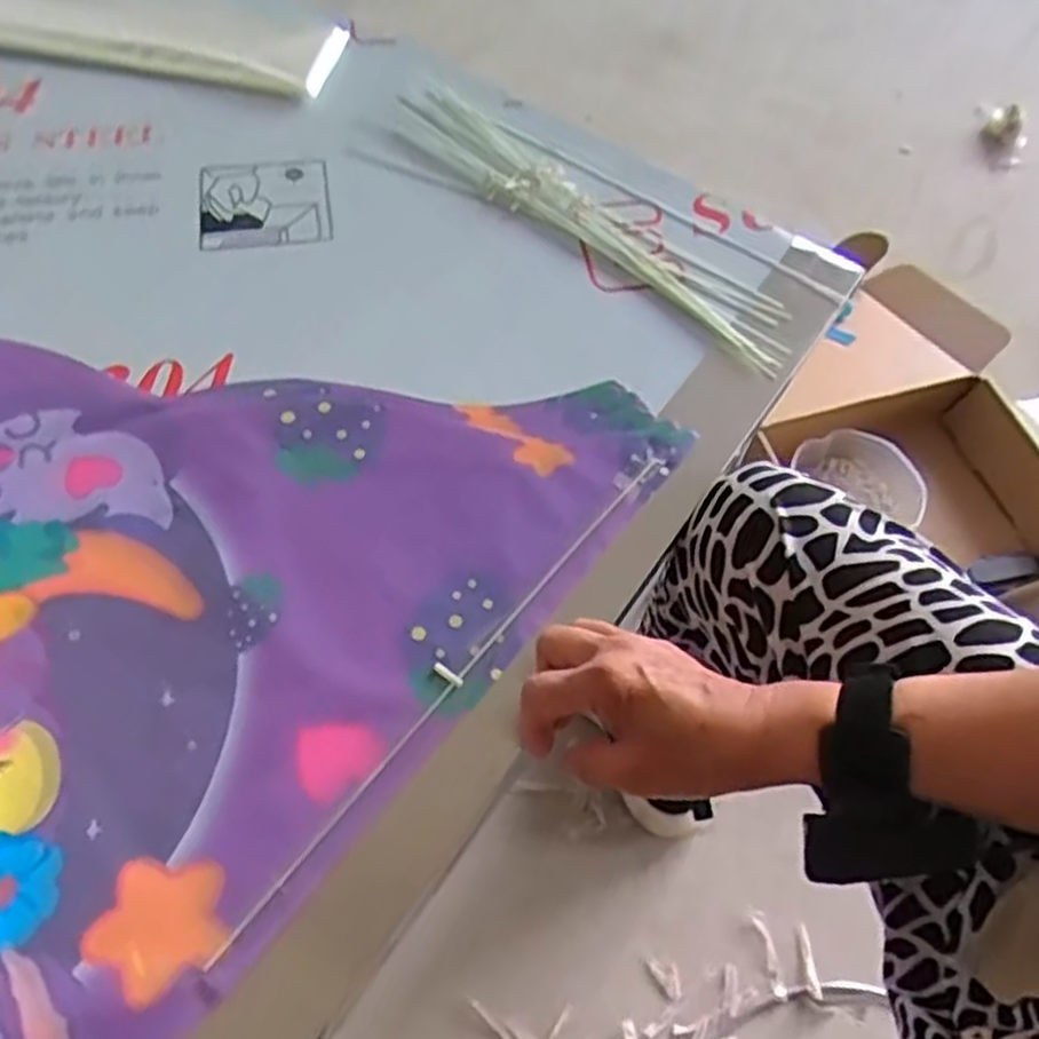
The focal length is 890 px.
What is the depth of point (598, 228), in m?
0.666
